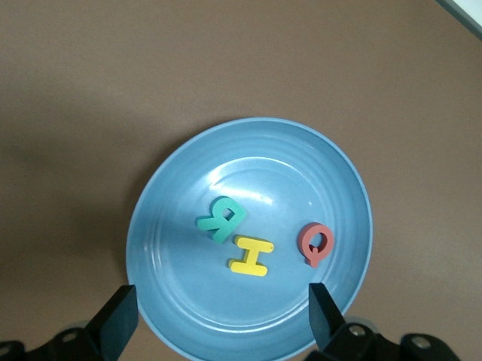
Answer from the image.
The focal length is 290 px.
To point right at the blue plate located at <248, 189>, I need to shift 17 millimetres to the right and 45 millimetres up.
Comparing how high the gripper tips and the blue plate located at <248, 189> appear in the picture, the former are lower.
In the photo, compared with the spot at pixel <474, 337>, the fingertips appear higher.
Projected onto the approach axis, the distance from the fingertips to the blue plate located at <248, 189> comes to 76 millimetres.
